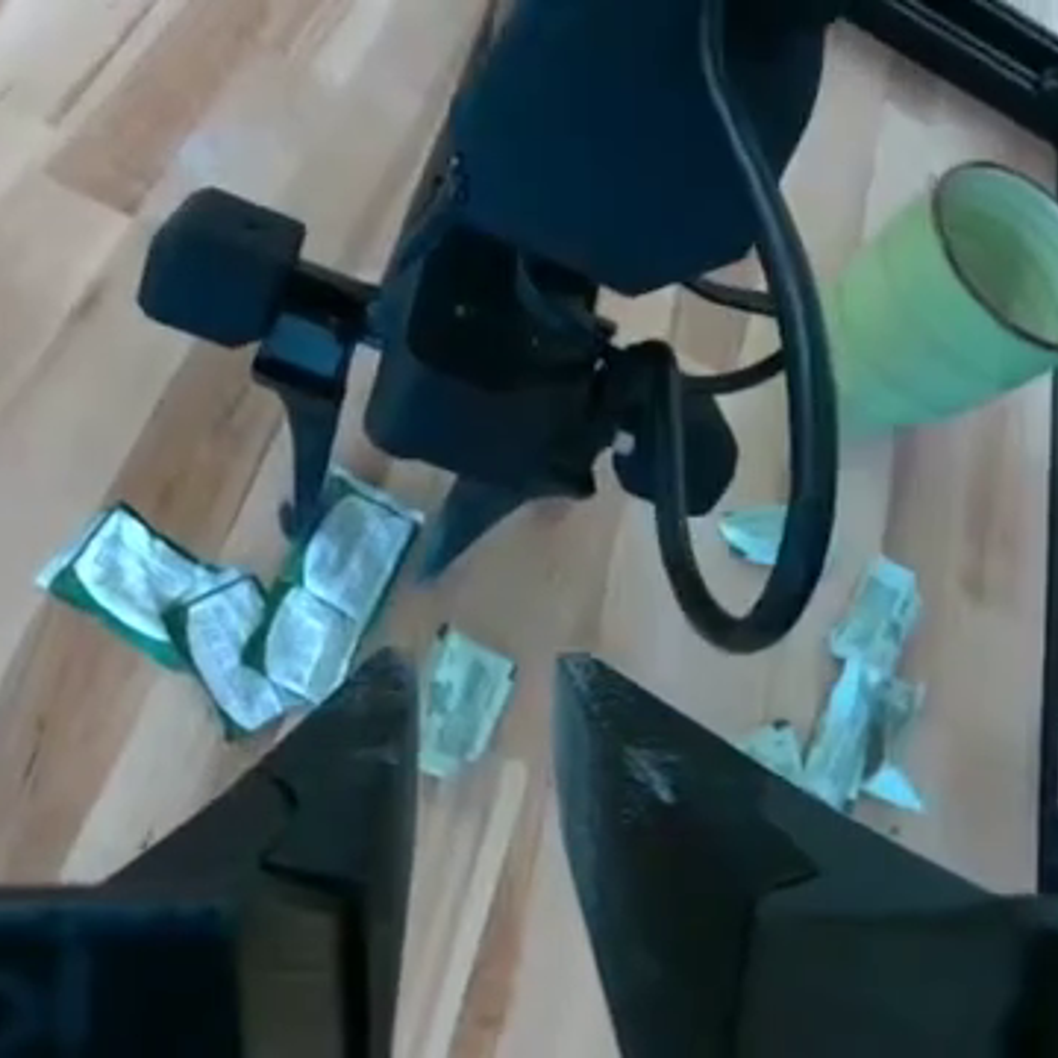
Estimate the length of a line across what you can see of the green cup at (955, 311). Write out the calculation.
True size ≈ 8.3 cm
Edge pixels: (906, 209), (995, 394)
Size in the image = √((995 − 906)² + (394 − 209)²) = 205 px
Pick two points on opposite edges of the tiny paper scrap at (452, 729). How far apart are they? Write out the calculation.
True size ≈ 5.1 cm
Edge pixels: (437, 777), (481, 643)
Size in the image = √((481 − 437)² + (777 − 643)²) = 141 px
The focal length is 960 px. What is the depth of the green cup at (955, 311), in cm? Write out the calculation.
Depth = focal length × true size ÷ size in the image = 960 × 8.3 ÷ 205 = 38.9 cm
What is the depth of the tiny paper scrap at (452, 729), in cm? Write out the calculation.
Depth = focal length × true size ÷ size in the image = 960 × 5.1 ÷ 141 = 34.7 cm
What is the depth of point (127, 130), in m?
0.384
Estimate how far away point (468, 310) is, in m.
0.227
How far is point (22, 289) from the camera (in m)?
0.344
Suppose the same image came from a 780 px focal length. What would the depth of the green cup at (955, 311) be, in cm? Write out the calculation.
Depth = focal length × true size ÷ size in the image = 780 × 8.3 ÷ 205 = 31.6 cm
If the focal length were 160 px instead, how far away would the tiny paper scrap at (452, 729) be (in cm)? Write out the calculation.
Depth = focal length × true size ÷ size in the image = 160 × 5.1 ÷ 141 = 5.8 cm
